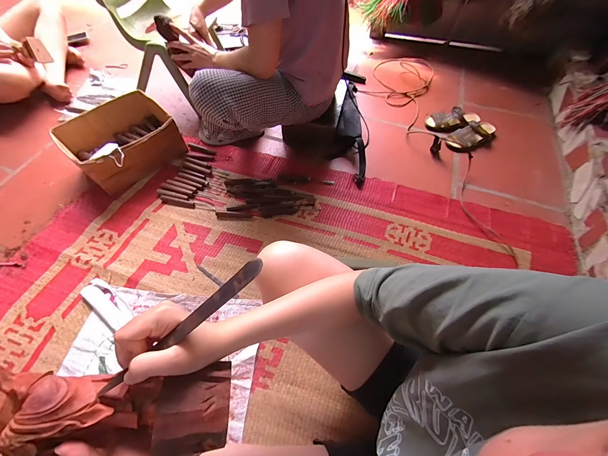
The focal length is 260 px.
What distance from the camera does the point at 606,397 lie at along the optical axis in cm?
14.5

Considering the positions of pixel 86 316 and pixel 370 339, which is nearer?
pixel 370 339

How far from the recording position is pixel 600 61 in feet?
3.890

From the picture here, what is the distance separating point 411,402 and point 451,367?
0.097 meters

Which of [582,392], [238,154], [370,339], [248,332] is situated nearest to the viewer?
[582,392]

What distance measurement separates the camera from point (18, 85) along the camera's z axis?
1057mm

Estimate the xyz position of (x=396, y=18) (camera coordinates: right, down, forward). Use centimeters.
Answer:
(42.7, -96.6, 120.9)

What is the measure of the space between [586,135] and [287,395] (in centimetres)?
144.4

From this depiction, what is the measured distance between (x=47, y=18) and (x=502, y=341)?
1922 mm

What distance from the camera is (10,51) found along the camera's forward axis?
1.010 metres

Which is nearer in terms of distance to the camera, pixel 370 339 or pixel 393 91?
pixel 370 339

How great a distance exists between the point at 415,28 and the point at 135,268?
5.380 ft

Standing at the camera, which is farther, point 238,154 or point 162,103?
point 162,103

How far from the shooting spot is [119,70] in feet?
4.242

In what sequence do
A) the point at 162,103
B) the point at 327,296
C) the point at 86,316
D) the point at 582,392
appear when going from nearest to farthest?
the point at 582,392 → the point at 327,296 → the point at 86,316 → the point at 162,103

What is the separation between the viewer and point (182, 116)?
1.128 m

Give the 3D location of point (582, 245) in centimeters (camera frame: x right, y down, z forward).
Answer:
(92.1, 5.8, 86.7)

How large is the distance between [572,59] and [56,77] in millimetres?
2334

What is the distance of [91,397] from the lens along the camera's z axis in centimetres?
24.7

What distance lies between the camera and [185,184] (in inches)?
36.39

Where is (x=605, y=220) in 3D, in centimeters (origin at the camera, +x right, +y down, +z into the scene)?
(93.5, -2.5, 81.4)

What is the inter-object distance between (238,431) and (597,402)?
2.124 feet

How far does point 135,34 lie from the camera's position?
0.986 m
